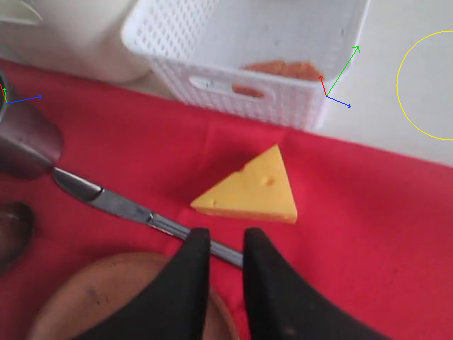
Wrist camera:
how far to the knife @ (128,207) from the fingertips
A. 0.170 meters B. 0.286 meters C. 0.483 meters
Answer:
A
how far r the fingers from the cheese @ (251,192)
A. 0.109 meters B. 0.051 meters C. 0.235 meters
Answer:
A
